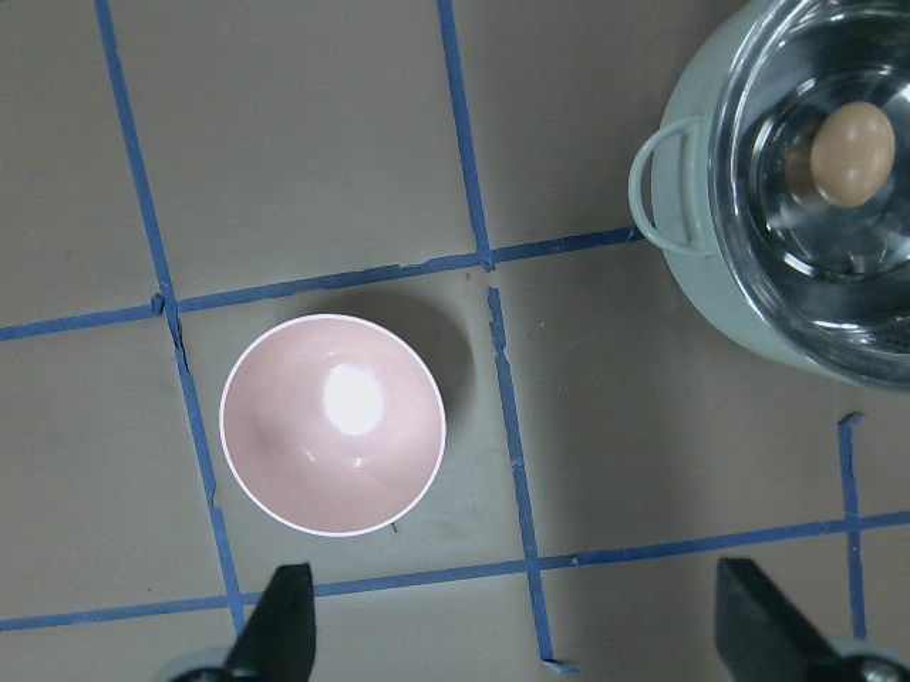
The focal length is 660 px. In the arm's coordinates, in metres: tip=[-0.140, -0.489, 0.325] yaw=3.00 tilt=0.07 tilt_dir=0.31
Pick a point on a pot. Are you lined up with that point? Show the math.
Pot: at (798, 270)
Spot straight below the gripper: (504, 360)
Error right in the image ≈ 0.182 m
Error up in the image ≈ 0.066 m
Image right, in the arm's axes = (cos(yaw), sin(yaw)) = (cos(3.00), sin(3.00)) = (-0.990, 0.141)
Image up, in the arm's axes = (-sin(yaw), cos(yaw)) = (-0.141, -0.990)
Move = error right × image right + error up × image up = 0.182 × (-0.990, 0.141) + 0.066 × (-0.141, -0.990) = (-0.189, -0.040) m
New position = tip + move = (-0.140, -0.489) + (-0.189, -0.040) = (-0.329, -0.529) m
Length of the move = √((-0.189)² + (-0.040)²) = 0.193 m
Lined up (within 0.02 m)? 0.193 ≥ 0.02, so no
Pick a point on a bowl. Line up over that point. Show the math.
Bowl: at (333, 415)
Spot straight below the gripper: (504, 360)
Error right in the image ≈ -0.128 m
Error up in the image ≈ -0.043 m
Image right, in the arm's axes = (cos(yaw), sin(yaw)) = (cos(3.00), sin(3.00)) = (-0.990, 0.141)
Image up, in the arm's axes = (-sin(yaw), cos(yaw)) = (-0.141, -0.990)
Move = error right × image right + error up × image up = -0.128 × (-0.990, 0.141) + (-0.043) × (-0.141, -0.990) = (0.133, 0.025) m
New position = tip + move = (-0.140, -0.489) + (0.133, 0.025) = (-0.007, -0.464) m
Length of the move = √(0.133² + 0.025²) = 0.135 m
Lined up before the move (within 0.02 m)? 0.135 ≥ 0.02, so no
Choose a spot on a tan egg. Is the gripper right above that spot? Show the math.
Tan egg: at (850, 159)
Spot straight below the gripper: (504, 360)
Error right in the image ≈ 0.198 m
Error up in the image ≈ 0.130 m
Image right, in the arm's axes = (cos(yaw), sin(yaw)) = (cos(3.00), sin(3.00)) = (-0.990, 0.141)
Image up, in the arm's axes = (-sin(yaw), cos(yaw)) = (-0.141, -0.990)
Move = error right × image right + error up × image up = 0.198 × (-0.990, 0.141) + 0.130 × (-0.141, -0.990) = (-0.214, -0.101) m
New position = tip + move = (-0.140, -0.489) + (-0.214, -0.101) = (-0.354, -0.590) m
Length of the move = √((-0.214)² + (-0.101)²) = 0.237 m
Lined up (within 0.02 m)? 0.237 ≥ 0.02, so no
